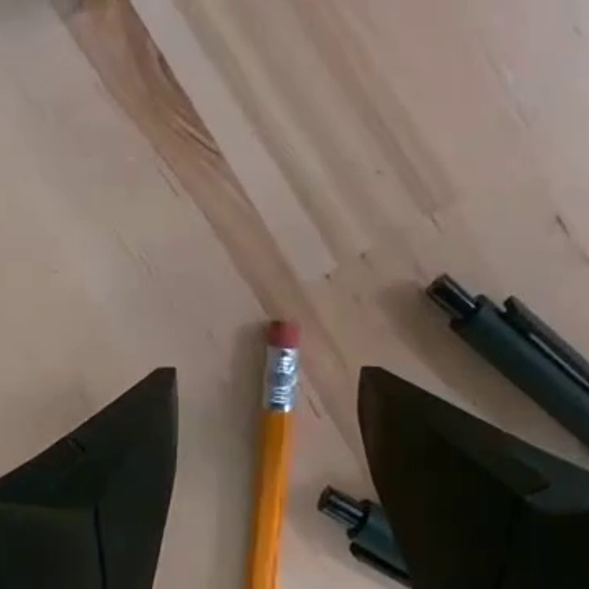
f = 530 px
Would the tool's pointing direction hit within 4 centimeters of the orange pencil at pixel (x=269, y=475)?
Yes.

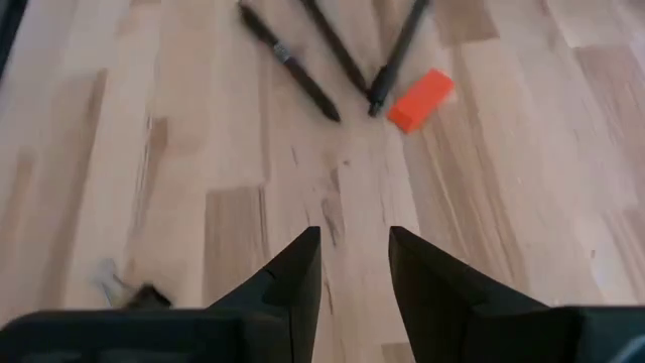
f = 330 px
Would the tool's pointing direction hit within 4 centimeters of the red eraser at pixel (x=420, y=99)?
No.

